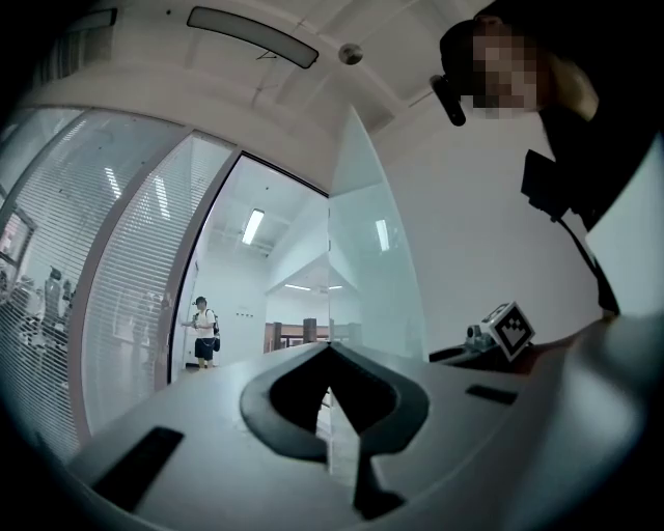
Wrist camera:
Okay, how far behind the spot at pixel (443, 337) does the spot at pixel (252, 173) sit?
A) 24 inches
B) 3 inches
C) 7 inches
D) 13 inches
D
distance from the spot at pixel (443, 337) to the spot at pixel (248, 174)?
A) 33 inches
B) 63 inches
B
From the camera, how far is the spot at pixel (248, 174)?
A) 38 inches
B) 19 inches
A
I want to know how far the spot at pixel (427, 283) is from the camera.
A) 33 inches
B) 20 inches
A
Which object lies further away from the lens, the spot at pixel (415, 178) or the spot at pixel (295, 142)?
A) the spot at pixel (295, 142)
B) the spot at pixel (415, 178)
A
